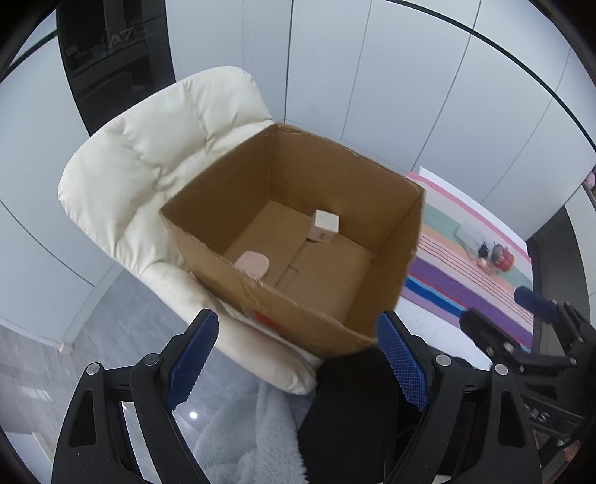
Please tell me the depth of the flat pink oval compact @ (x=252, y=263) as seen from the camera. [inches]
Approximately 17.2 inches.
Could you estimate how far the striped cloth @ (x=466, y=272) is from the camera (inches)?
Approximately 17.9 inches.
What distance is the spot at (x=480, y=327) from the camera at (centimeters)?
Approximately 10.4 centimeters.
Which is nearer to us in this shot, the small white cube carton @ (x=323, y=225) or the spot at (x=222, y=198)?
The spot at (x=222, y=198).
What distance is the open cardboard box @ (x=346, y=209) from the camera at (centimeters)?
Approximately 45.4 centimeters.
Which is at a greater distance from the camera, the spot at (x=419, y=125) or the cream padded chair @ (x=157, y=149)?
The spot at (x=419, y=125).
